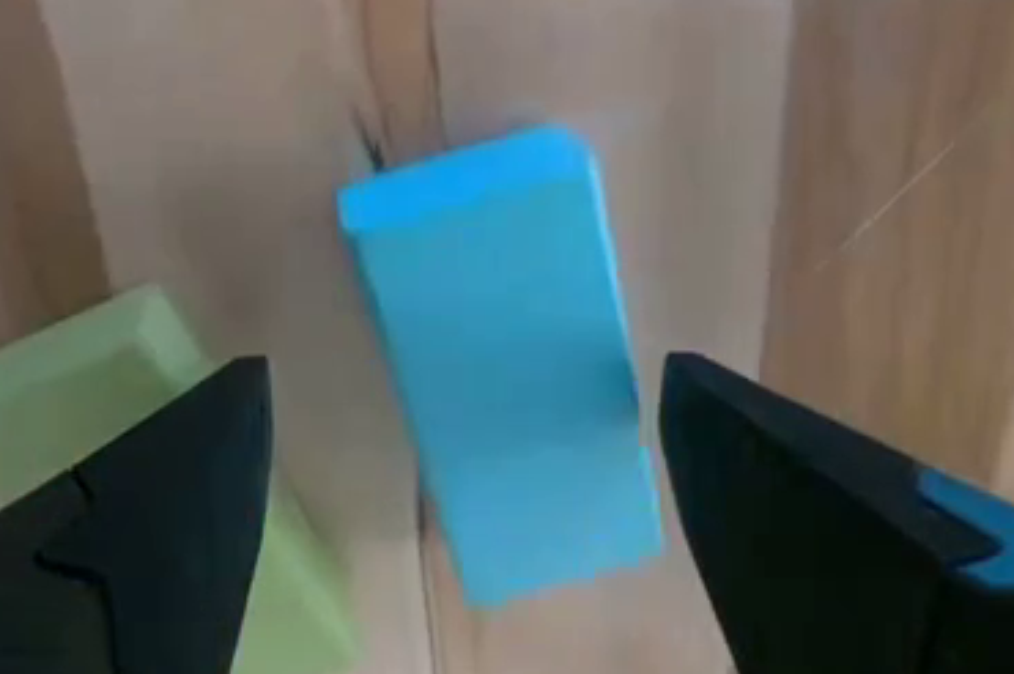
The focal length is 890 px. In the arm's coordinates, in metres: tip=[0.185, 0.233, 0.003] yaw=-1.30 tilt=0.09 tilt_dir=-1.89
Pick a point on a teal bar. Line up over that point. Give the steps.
Teal bar: pixel (511, 363)
Spot straight below the gripper: (476, 375)
Gap right in the image ≈ 0.004 m
Gap up in the image ≈ 0.001 m
Image right, in the arm's axes = (cos(yaw), sin(yaw)) = (cos(-1.30), sin(-1.30)) = (0.267, -0.964)
Image up, in the arm's axes = (-sin(yaw), cos(yaw)) = (0.964, 0.267)
Move = gap right × image right + gap up × image up = 0.004 × (0.267, -0.964) + 0.001 × (0.964, 0.267) = (0.002, -0.004) m
Target = tip + move = (0.185, 0.233) + (0.002, -0.004) = (0.187, 0.229) m
Distance to move = √(0.002² + (-0.004)²) = 0.004 m
Already lined up (within 0.02 m)? 0.004 < 0.02, so yes
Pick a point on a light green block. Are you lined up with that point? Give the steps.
Light green block: pixel (80, 398)
Spot straight below the gripper: (476, 375)
Gap right in the image ≈ -0.049 m
Gap up in the image ≈ 0.000 m
Image right, in the arm's axes = (cos(yaw), sin(yaw)) = (cos(-1.30), sin(-1.30)) = (0.267, -0.964)
Image up, in the arm's axes = (-sin(yaw), cos(yaw)) = (0.964, 0.267)
Move = gap right × image right + gap up × image up = -0.049 × (0.267, -0.964) + 0.000 × (0.964, 0.267) = (-0.013, 0.047) m
Target = tip + move = (0.185, 0.233) + (-0.013, 0.047) = (0.172, 0.280) m
Distance to move = √((-0.013)² + 0.047²) = 0.049 m
Lined up (within 0.02 m)? 0.049 ≥ 0.02, so no
